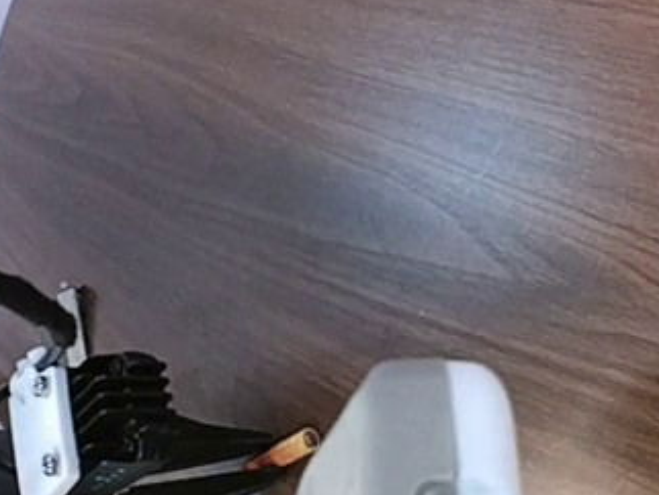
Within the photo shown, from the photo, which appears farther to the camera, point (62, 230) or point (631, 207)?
point (62, 230)

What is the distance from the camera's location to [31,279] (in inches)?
19.69

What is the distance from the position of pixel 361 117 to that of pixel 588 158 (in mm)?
106

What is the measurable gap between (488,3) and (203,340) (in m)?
0.21

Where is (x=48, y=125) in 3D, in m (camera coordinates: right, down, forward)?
(-0.225, -0.094, 0.518)

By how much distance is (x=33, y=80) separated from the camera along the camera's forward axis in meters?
0.56

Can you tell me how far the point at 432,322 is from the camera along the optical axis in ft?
0.85

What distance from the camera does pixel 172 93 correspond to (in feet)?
1.31

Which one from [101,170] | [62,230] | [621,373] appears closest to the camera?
[621,373]

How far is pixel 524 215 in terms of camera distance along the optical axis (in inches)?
9.37

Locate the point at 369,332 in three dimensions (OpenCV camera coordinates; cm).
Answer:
(1.6, 3.4, 27.9)

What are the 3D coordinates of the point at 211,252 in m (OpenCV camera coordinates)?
(-0.060, 0.003, 0.353)

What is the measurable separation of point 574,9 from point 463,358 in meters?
0.14

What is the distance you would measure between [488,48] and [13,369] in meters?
0.44

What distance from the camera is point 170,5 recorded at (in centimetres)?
41.7

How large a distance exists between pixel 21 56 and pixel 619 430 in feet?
1.93

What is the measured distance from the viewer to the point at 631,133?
21.4 centimetres

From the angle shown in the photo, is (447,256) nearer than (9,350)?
Yes

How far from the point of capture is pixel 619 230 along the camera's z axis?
21.4 cm

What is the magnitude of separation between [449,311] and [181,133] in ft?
0.67

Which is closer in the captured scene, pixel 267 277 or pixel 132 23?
pixel 267 277

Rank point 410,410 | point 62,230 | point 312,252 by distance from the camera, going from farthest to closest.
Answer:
1. point 62,230
2. point 312,252
3. point 410,410

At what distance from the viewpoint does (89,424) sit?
0.18 metres
